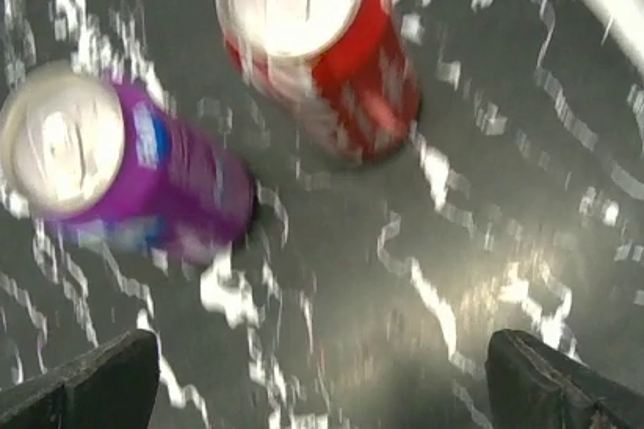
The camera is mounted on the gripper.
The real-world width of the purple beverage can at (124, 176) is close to 2.3 in.
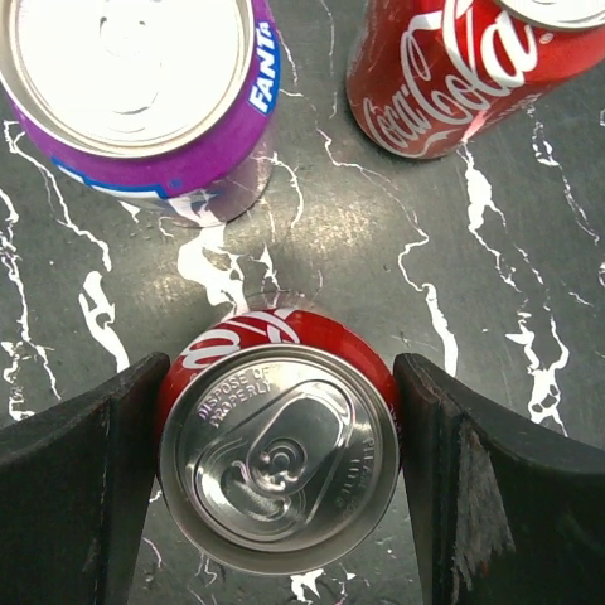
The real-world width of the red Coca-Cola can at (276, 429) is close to 2.1 in.
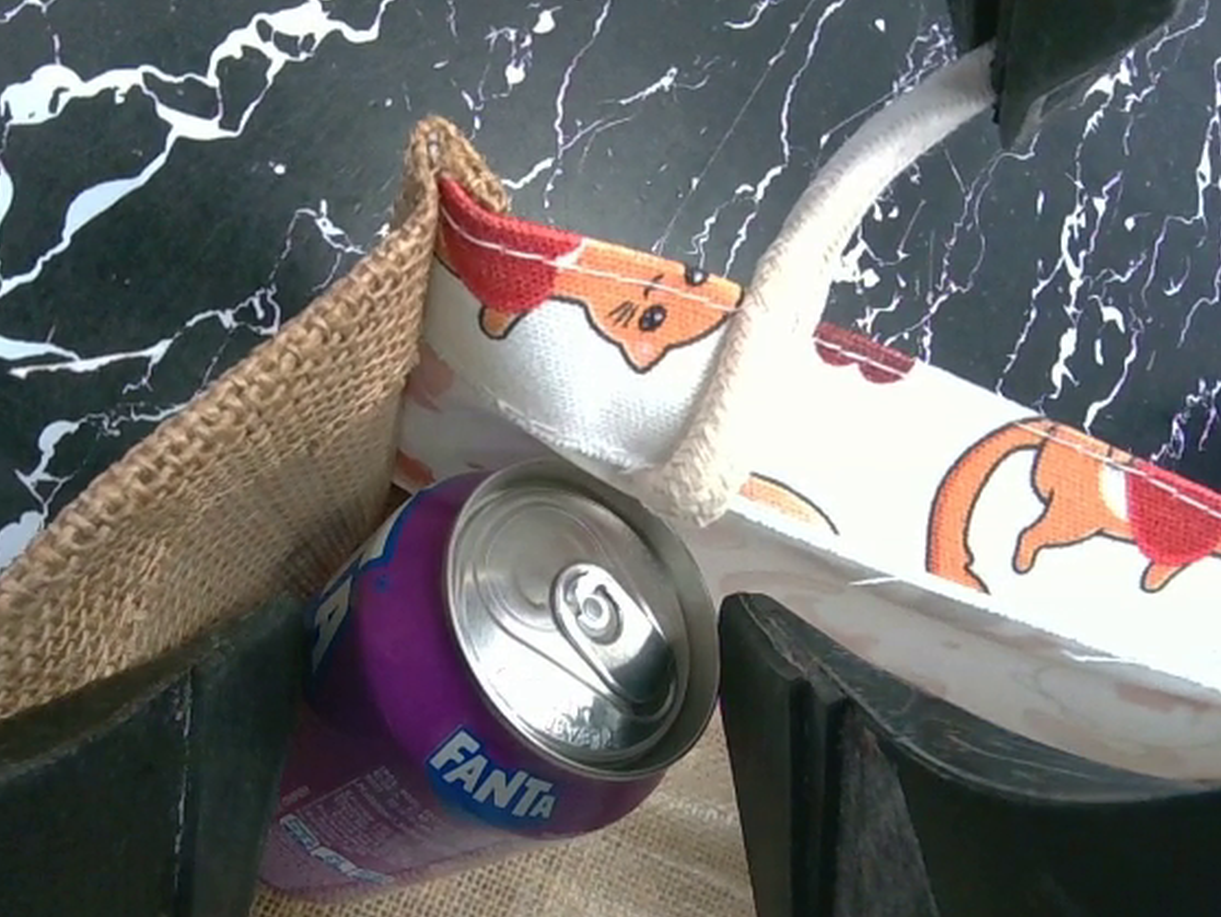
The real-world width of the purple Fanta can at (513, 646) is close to 2.7 in.
